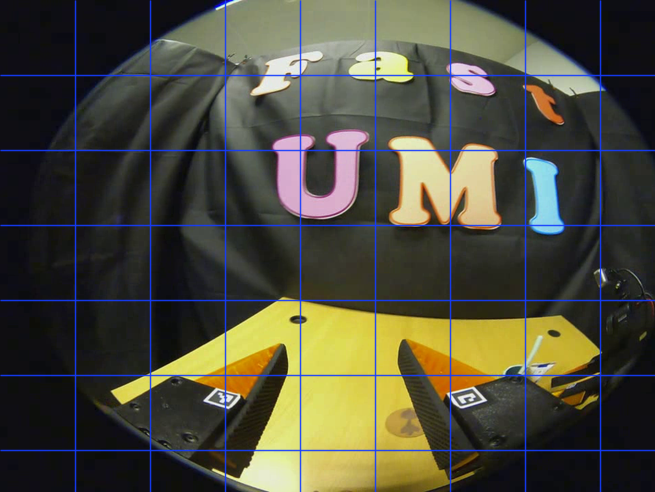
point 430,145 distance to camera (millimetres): 530
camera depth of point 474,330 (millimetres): 505
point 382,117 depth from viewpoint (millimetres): 556
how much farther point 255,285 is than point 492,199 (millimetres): 247
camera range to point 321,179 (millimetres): 635
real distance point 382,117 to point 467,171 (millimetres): 321
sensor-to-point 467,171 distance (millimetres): 510
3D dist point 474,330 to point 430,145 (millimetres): 648
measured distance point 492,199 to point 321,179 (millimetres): 525
